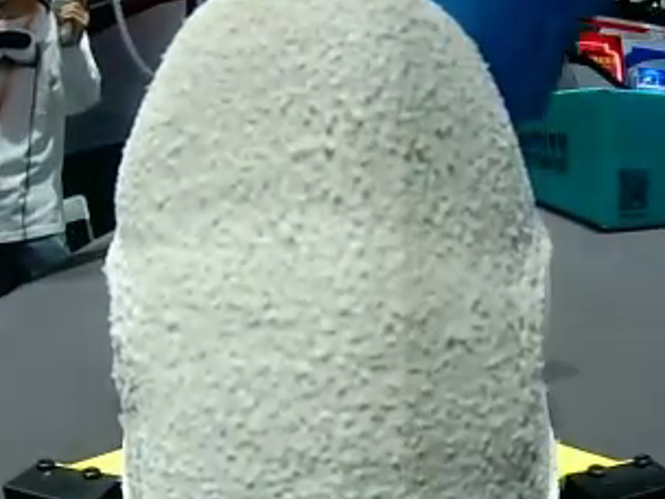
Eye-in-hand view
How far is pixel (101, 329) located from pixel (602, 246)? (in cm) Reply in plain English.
The estimated distance from pixel (602, 246) to pixel (101, 329) is 40.8 cm.
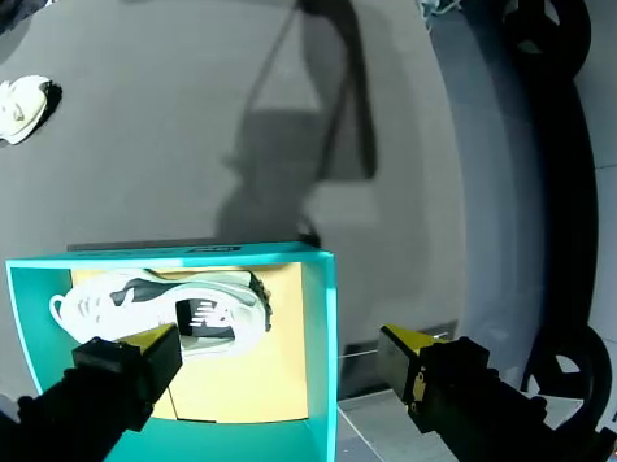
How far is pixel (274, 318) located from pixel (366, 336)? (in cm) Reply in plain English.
The estimated distance from pixel (366, 336) to pixel (274, 318) is 14.3 cm.
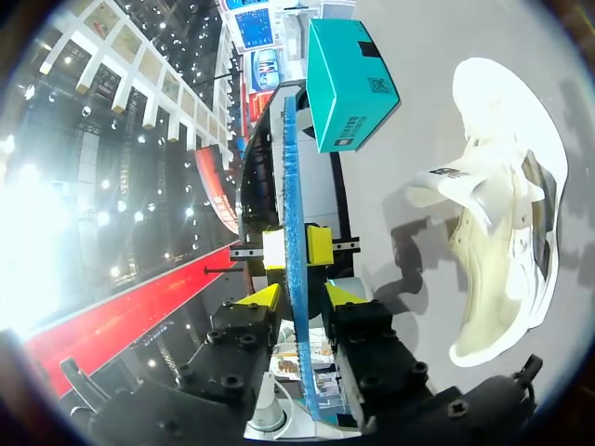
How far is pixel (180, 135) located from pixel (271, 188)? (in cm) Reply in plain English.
The estimated distance from pixel (271, 188) to pixel (180, 135) is 455.6 cm.
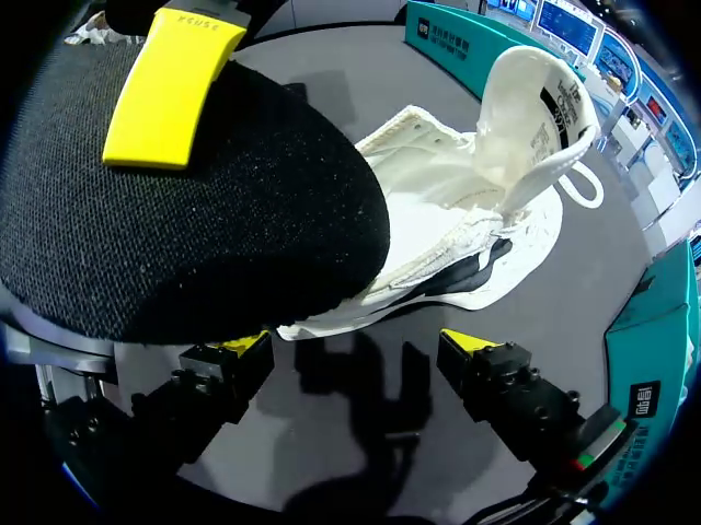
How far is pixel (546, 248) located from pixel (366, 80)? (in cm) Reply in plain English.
The estimated distance from pixel (366, 80) to pixel (546, 248) is 36.7 cm.
